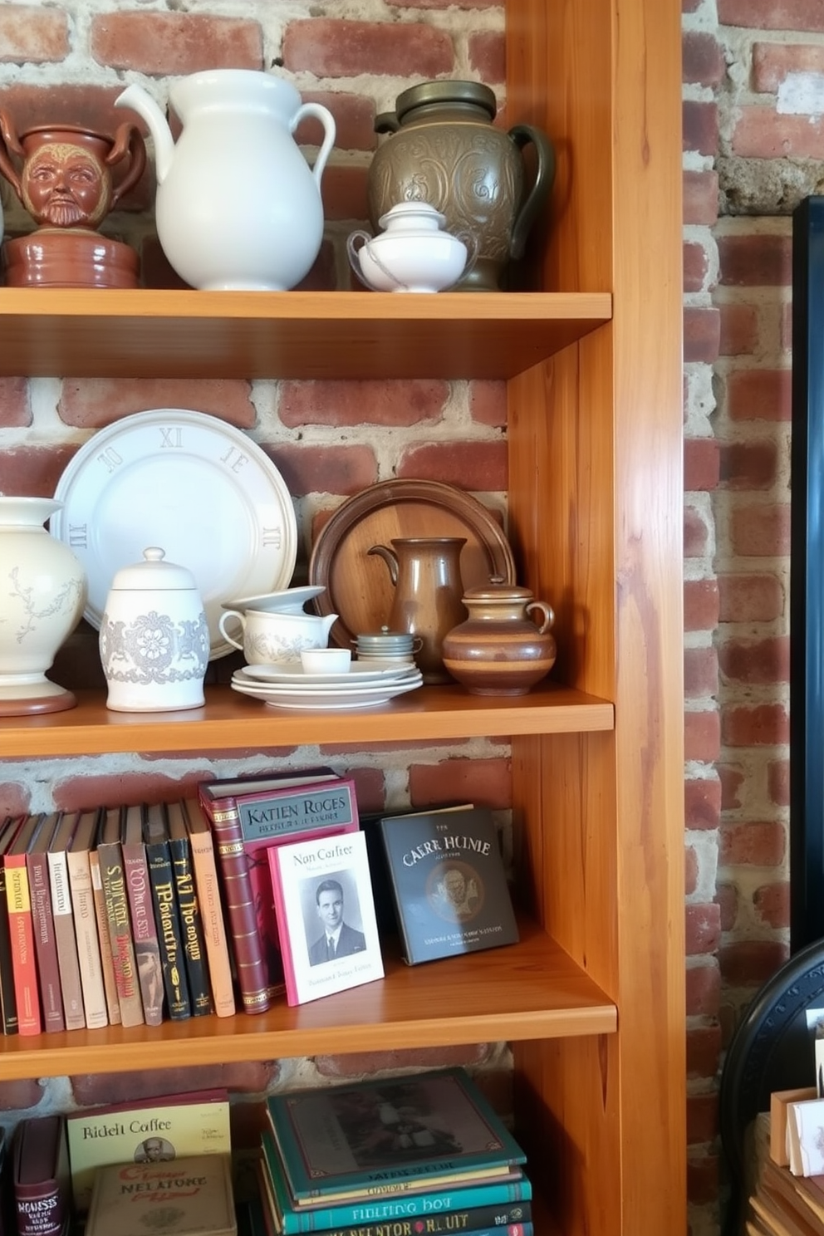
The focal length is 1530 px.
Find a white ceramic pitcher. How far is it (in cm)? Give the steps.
Position in the image: (236, 180)
Edges: (209, 70), (263, 289)
Size in pixels = sqrt((263 - 209)**2 + (289 - 70)**2) = 226 px
True size ~ 22.2 cm
Distance = focal length * true size / size in pixels = 1530 * 22.2 / 226 = 150.3 cm
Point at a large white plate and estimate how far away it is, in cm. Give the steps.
Position in the image: (178, 509)
Edges: (62, 475), (296, 544)
Size in pixels = sqrt((296 - 62)**2 + (544 - 475)**2) = 244 px
True size ~ 26.8 cm
Distance = focal length * true size / size in pixels = 1530 * 26.8 / 244 = 168.0 cm
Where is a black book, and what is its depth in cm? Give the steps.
Position in the image: (166, 912)
Edges: (154, 803), (180, 1018)
Size in pixels = sqrt((180 - 154)**2 + (1018 - 803)**2) = 217 px
True size ~ 21.3 cm
Distance = focal length * true size / size in pixels = 1530 * 21.3 / 217 = 150.2 cm
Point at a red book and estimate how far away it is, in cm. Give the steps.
Position in the image: (247, 859)
Edges: (245, 1007), (284, 772)
Size in pixels = sqrt((284 - 245)**2 + (1007 - 772)**2) = 238 px
True size ~ 24.0 cm
Distance = focal length * true size / size in pixels = 1530 * 24.0 / 238 = 154.3 cm
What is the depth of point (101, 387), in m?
1.69
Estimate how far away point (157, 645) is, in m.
1.45
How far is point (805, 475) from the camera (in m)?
1.66
